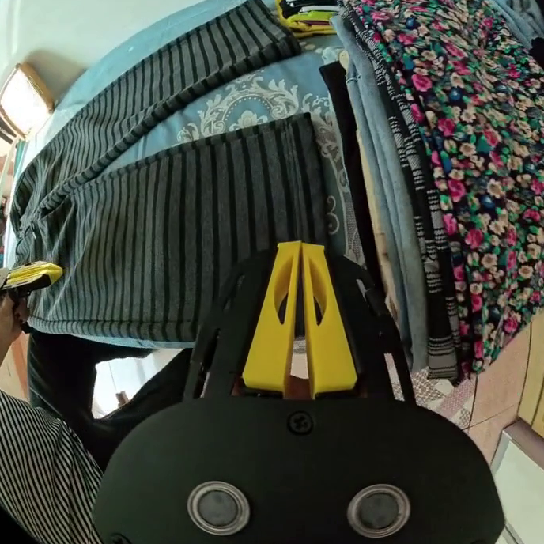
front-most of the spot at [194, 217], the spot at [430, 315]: spot at [430, 315]
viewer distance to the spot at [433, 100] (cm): 7.7
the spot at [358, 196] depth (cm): 17.3
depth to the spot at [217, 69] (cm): 25.6
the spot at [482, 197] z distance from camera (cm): 8.1
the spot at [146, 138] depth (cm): 29.0
